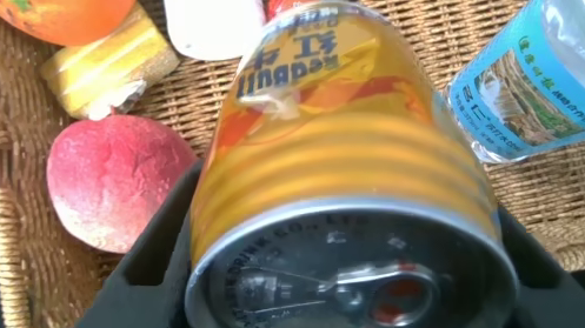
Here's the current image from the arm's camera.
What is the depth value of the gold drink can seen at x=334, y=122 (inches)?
2.9 inches
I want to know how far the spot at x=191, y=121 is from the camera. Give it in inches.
9.2 inches
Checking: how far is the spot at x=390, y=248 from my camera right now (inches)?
2.8 inches
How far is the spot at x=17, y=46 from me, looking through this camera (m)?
0.195 metres
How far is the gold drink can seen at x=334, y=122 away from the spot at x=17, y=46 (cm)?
19.6 centimetres
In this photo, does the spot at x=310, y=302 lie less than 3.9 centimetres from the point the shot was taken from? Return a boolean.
false
